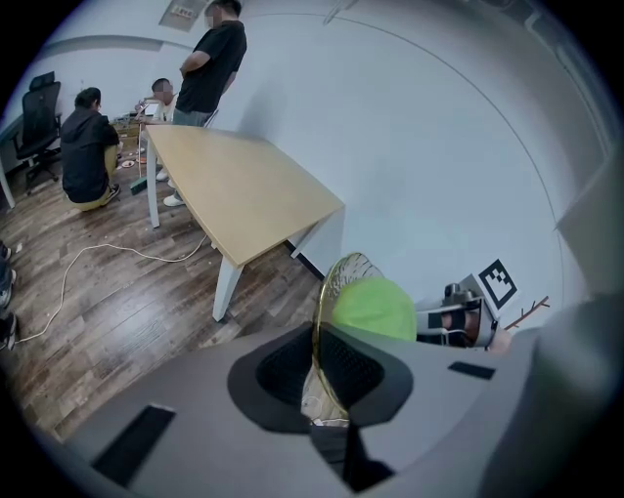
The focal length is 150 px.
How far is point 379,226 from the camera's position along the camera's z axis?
3.478ft

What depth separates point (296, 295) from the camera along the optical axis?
123.5cm

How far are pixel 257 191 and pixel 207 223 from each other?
274mm

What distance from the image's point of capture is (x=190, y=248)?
92.3 cm

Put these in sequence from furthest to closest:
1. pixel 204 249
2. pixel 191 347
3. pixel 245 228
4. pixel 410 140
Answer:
pixel 204 249 → pixel 410 140 → pixel 191 347 → pixel 245 228

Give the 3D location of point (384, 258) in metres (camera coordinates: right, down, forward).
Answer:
(0.597, 0.076, 1.137)

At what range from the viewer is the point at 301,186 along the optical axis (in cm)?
84.4

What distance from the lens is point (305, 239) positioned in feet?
4.324

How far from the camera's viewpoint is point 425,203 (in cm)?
85.7

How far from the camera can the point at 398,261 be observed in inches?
43.02

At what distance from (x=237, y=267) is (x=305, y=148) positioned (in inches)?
44.68

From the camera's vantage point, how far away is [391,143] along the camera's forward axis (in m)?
0.801

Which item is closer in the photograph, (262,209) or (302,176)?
(262,209)

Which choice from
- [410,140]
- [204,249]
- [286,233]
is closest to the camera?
[286,233]

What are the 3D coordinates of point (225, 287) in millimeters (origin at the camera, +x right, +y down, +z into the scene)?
(-300, 134, 461)

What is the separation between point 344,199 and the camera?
1098 mm

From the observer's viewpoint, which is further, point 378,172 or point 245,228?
point 378,172

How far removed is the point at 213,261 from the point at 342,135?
4.379 ft

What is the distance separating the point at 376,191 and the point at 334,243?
547 mm

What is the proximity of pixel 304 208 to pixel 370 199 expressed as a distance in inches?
23.61

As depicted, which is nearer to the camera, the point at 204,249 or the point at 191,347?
the point at 191,347

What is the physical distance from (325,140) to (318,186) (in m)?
0.379

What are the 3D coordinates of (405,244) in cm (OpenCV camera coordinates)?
(71.6, -3.4, 102.4)
